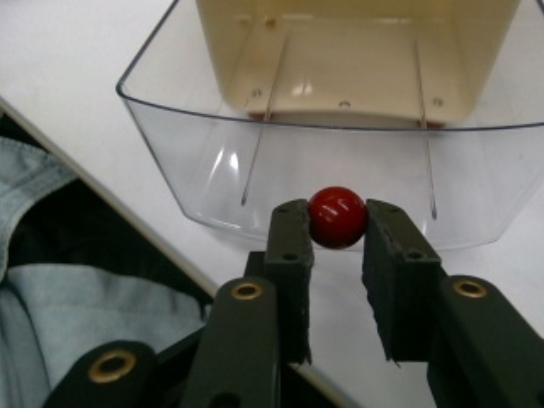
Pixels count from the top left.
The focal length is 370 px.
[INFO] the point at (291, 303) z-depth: 73 mm
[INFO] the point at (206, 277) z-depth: 162 mm
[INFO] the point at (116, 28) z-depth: 286 mm
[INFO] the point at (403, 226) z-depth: 84 mm
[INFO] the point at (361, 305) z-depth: 146 mm
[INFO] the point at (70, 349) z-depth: 193 mm
